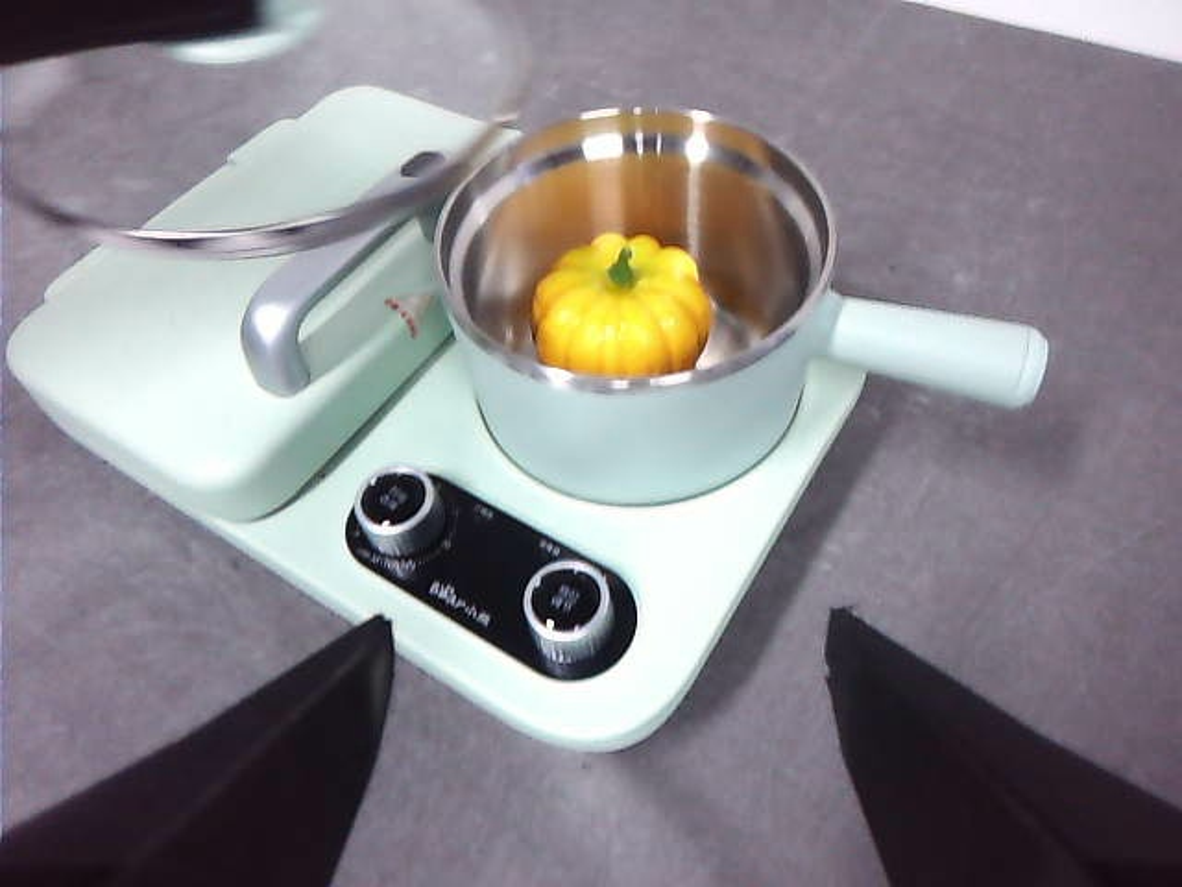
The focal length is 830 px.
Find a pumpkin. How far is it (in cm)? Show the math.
Pixel: (621, 305)
Endpoints: (532, 304), (713, 304)
Span in pixels = 713 - 532 = 181 px
True span ≈ 7.9 cm
Depth = focal length · true span / span in pixels = 830 · 7.9 / 181 = 36.2 cm
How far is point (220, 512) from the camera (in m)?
0.354
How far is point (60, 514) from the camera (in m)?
0.437
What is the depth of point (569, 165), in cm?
37.0
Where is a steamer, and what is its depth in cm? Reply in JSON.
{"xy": [639, 435], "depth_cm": 30.8}
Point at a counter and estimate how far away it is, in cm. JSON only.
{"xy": [1035, 555], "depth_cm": 39.1}
